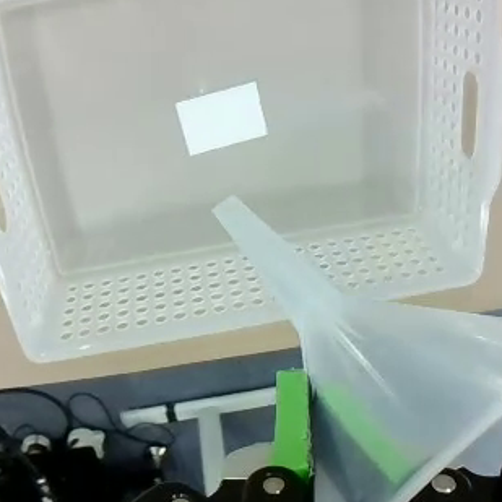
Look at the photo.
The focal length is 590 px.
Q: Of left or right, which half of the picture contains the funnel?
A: right
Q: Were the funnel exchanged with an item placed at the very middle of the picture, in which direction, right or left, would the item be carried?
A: right
